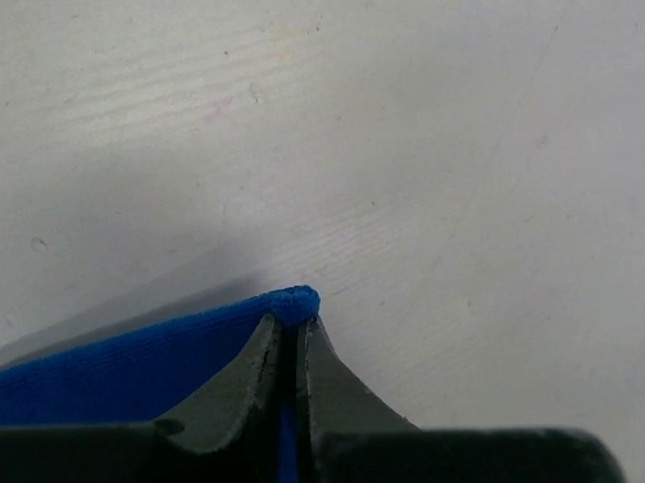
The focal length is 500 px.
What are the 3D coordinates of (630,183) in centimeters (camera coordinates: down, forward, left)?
(-2.9, 25.1, -15.6)

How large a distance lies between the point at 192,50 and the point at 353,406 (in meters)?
0.138

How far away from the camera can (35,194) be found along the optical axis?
161mm

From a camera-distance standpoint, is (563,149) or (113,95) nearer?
(113,95)

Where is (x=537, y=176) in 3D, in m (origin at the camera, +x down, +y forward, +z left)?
(-0.030, 0.230, -0.099)

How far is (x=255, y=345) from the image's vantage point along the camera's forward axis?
0.114 metres

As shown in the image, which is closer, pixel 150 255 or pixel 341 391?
pixel 341 391

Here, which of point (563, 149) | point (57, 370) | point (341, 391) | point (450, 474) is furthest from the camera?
point (563, 149)

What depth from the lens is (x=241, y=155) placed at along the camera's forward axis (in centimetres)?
18.2

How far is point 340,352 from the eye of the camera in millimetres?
208

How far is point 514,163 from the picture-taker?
0.224 metres

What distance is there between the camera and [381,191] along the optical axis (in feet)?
0.666

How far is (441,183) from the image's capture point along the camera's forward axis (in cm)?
21.2

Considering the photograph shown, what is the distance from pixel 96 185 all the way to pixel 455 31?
0.151 metres

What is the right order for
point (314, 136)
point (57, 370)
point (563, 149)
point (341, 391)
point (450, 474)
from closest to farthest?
point (450, 474) → point (341, 391) → point (57, 370) → point (314, 136) → point (563, 149)

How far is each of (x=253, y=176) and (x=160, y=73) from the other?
0.153 ft

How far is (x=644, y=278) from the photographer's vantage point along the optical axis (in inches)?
10.44

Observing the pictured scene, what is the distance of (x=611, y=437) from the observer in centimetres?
27.6

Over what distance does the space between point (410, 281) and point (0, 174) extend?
156 mm

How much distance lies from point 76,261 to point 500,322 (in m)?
0.183

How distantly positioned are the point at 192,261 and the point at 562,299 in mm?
179

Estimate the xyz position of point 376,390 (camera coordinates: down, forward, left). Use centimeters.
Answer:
(6.5, 21.7, -2.3)

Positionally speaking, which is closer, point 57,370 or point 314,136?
point 57,370
